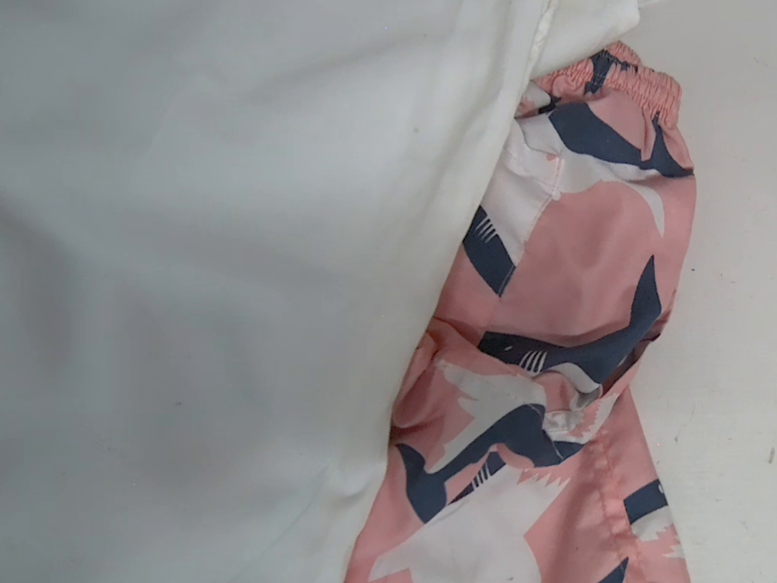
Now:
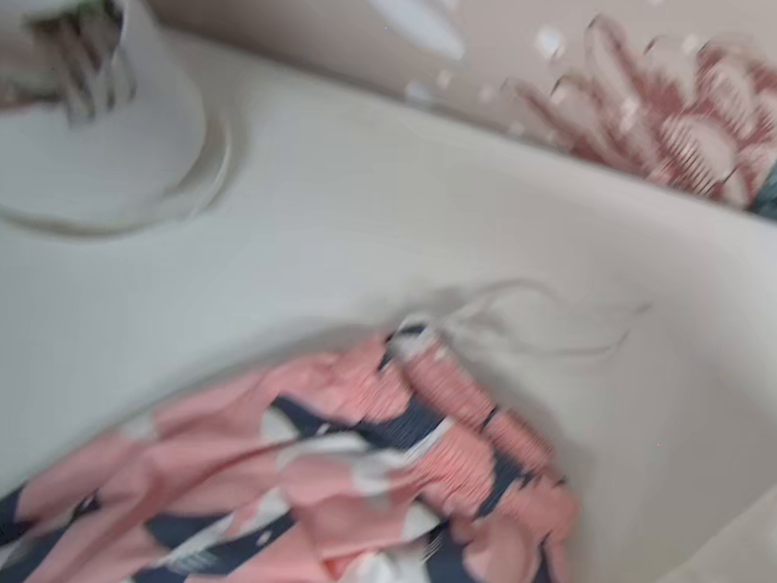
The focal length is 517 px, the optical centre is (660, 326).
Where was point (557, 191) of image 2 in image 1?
out of view
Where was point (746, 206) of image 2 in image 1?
out of view
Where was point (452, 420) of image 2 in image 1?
hidden
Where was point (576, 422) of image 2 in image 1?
[653, 55]
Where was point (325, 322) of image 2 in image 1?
out of view
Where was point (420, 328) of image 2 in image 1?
out of view
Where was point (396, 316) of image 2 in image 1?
out of view
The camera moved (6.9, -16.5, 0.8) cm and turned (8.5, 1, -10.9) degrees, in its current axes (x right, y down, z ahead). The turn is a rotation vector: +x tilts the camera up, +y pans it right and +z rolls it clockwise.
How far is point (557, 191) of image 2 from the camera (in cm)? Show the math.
Same point in image 1: out of view, so can't triangulate
Depth by eye ~ 38.6 cm
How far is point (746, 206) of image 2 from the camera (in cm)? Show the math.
Same point in image 1: out of view, so can't triangulate
Depth by eye ~ 44.9 cm
